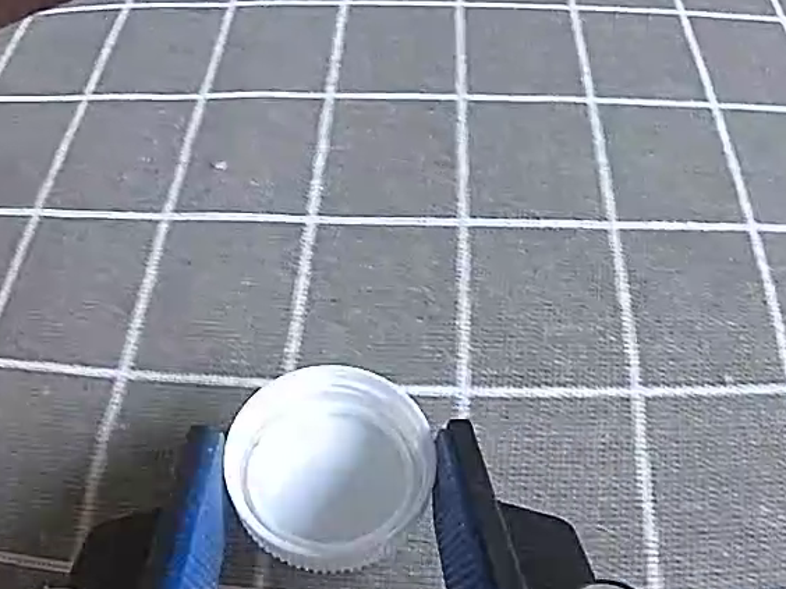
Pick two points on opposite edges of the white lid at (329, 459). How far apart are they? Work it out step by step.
True span ≈ 3.1 cm
Edges: (329, 365), (329, 570)
Apparent span = 570 - 365 = 205 px
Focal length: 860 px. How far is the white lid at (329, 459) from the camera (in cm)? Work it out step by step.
Distance = focal length × true span / apparent span = 860 × 3.1 / 205 = 13.0 cm
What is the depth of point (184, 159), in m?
0.199
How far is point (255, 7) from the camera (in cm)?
23.8
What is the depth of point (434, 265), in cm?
17.2
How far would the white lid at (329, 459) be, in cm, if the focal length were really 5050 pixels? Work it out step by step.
Distance = focal length × true span / apparent span = 5050 × 3.1 / 205 = 76.4 cm
